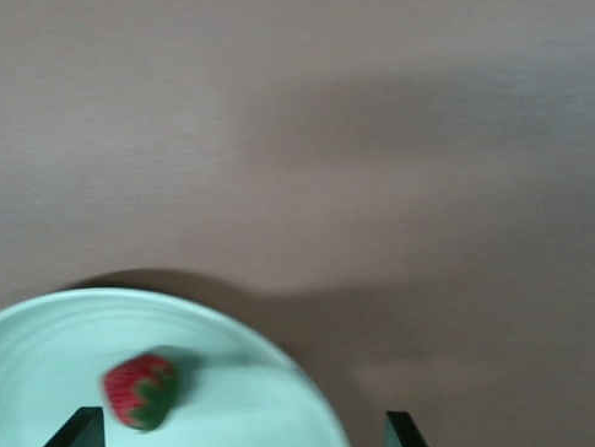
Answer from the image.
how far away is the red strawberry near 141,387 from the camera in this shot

approximately 0.189 m

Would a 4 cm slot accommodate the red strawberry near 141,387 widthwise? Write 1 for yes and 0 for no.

1

